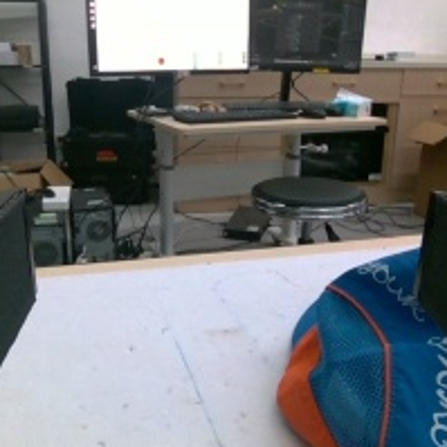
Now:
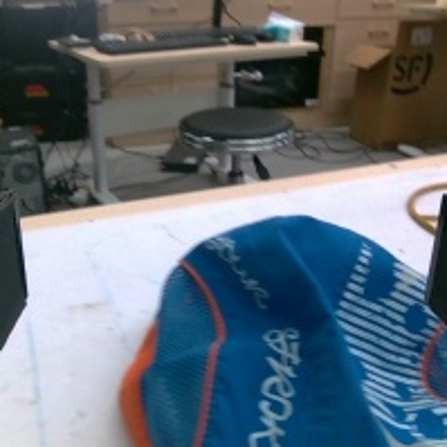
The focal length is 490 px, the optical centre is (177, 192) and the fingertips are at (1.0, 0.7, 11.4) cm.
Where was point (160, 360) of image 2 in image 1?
[332, 359]
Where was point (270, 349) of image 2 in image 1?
[438, 348]
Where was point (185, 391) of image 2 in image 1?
[365, 381]
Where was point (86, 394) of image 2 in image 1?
[243, 399]
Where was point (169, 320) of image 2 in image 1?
[333, 329]
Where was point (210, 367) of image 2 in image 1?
[387, 360]
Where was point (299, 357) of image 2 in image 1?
out of view
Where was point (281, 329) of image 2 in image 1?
[441, 335]
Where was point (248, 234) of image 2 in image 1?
[402, 259]
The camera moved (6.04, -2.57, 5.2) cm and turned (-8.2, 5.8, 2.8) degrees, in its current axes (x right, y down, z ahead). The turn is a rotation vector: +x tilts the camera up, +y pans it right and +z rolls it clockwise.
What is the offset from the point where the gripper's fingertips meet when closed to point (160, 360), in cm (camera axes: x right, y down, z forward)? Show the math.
In image 1: (332, 359)
Lens distortion: small
Corrected for the turn = (332, 359) rotated by (8.2, -5.8, -2.8) degrees = (280, 275)
Parallax in x = 280 - 160 = 120 px
Pixels from centre = 280 - 177 = 103 px
Depth = (focal length × move right - pixels from centre × move ahead) / parallax = (490 × 6.04 - 103 × 5.2) / 120 = (2959.6 - 535.6) / 120 = 2424 / 120 = 20.2 cm
Right of the camera = (x - centre x) × depth / focal length = (160 - 177) × 20.2 / 490 = -0.7 cm
Down from the camera = (y - centre y) × depth / focal length = (360 - 192) × 20.2 / 490 = 6.9 cm
Offset = (right, down, depth) - fingertips = (-0.7, 6.9, 20.2) - (1.0, 0.7, 11.4) = (-1.7, 6.2, 8.8) cm
Would closing now pinch that exact spot? no
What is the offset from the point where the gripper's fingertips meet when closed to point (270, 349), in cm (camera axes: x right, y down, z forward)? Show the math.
In image 1: (438, 348)
Lens distortion: small
Corrected for the turn = (438, 348) rotated by (8.2, -5.8, -2.8) degrees = (375, 258)
Parallax in x = 375 - 270 = 105 px
Pixels from centre = 375 - 177 = 198 px
Depth = (focal length × move right - pixels from centre × move ahead) / parallax = (490 × 6.04 - 198 × 5.2) / 105 = (2959.6 - 1029.6) / 105 = 1930 / 105 = 18.4 cm
Right of the camera = (x - centre x) × depth / focal length = (270 - 177) × 18.4 / 490 = 3.5 cm
Down from the camera = (y - centre y) × depth / focal length = (349 - 192) × 18.4 / 490 = 5.9 cm
Offset = (right, down, depth) - fingertips = (3.5, 5.9, 18.4) - (1.0, 0.7, 11.4) = (2.5, 5.2, 7.0) cm
Would closing now pinch that exact spot? no
